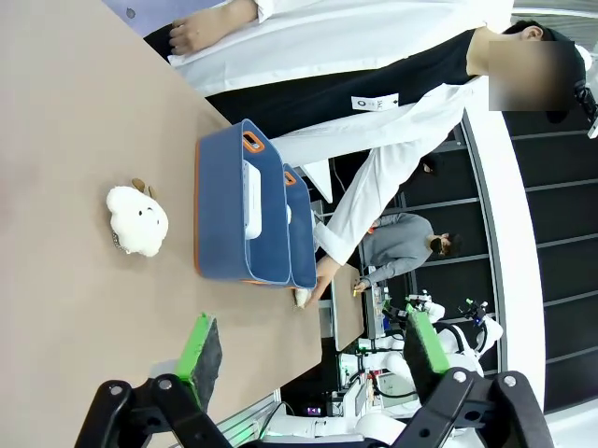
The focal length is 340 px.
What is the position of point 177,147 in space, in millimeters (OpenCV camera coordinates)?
(-196, -131, 514)

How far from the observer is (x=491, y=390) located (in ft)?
0.286

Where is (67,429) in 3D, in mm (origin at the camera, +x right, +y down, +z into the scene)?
(-225, 196, 232)

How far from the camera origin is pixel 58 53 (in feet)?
0.921

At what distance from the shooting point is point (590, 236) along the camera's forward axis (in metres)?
3.608

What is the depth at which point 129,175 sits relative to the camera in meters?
0.399

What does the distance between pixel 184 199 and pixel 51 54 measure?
11.94 inches

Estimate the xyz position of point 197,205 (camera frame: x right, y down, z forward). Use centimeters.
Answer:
(-16.7, -3.9, 54.3)

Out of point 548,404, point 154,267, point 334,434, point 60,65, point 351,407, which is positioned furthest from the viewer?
point 548,404

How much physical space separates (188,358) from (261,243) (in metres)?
0.587

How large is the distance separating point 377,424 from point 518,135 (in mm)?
4982

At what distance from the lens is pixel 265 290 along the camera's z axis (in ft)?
2.546

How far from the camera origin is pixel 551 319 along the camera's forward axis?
3703mm

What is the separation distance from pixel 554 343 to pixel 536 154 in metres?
2.764

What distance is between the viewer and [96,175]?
0.344 meters

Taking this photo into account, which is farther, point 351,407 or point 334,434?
point 351,407

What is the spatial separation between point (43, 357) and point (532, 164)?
543.0cm

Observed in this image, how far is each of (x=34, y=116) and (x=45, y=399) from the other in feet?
0.909

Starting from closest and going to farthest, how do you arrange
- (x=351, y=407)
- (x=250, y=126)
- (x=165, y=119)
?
(x=165, y=119)
(x=250, y=126)
(x=351, y=407)

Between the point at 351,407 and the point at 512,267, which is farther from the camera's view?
the point at 512,267

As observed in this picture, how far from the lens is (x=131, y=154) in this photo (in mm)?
407

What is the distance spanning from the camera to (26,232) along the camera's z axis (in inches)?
9.59

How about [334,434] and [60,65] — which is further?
[334,434]
